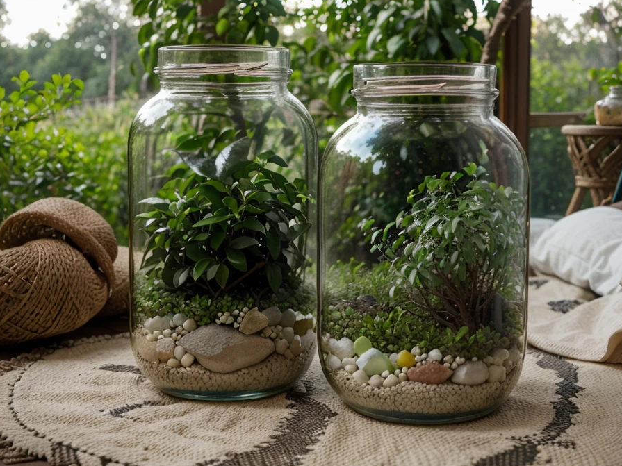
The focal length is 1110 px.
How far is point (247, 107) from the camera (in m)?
0.936
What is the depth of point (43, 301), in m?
1.012
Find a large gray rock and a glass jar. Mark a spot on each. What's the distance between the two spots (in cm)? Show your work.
Large gray rock: at (226, 348), depth ~ 86.7 cm
Glass jar: at (423, 245), depth ~ 82.9 cm
Gap in the image plane ~ 17.1 cm
Depth gap = 86.7 - 82.9 = 3.8 cm
Straight-line distance = sqrt(gap in the image plane**2 + depth gap**2) = sqrt(17.1**2 + 3.8**2) = 17.5 cm
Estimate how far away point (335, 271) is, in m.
0.885
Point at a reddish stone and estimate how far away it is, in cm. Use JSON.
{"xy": [429, 373], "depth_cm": 81.8}
